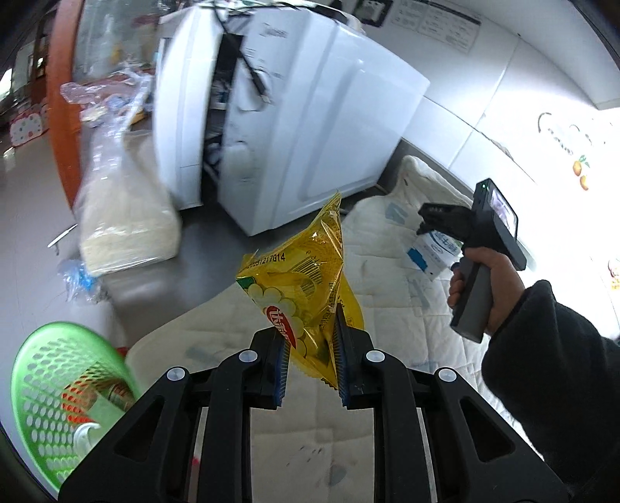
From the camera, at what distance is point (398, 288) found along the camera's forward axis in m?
0.29

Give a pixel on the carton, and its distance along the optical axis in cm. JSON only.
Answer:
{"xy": [434, 251], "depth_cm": 31.0}

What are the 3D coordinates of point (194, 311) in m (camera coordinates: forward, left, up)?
(0.190, 0.105, -0.055)

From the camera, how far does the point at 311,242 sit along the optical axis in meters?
0.11

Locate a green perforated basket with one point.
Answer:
[42, 371]

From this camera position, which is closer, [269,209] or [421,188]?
[269,209]

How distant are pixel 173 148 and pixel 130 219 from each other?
0.08 m

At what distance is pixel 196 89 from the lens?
0.16m

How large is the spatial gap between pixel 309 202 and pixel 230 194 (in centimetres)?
9.7

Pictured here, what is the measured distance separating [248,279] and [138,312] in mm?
168

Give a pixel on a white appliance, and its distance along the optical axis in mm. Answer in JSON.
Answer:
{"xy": [310, 116], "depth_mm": 180}

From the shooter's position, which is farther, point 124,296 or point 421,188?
point 421,188

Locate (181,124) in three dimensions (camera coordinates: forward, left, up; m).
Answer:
(0.177, 0.124, 0.119)

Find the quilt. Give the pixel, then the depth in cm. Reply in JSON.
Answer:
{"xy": [388, 247], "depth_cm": 33.3}

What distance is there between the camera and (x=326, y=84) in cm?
16.0

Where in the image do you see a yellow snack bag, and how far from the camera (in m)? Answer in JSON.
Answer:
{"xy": [306, 279], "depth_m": 0.095}

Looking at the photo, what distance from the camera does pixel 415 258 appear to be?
0.33m

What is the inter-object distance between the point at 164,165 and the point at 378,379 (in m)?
0.25

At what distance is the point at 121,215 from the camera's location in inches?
6.49

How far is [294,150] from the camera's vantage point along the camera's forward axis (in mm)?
201

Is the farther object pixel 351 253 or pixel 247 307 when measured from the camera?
pixel 351 253

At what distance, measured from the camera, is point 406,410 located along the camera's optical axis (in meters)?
0.05
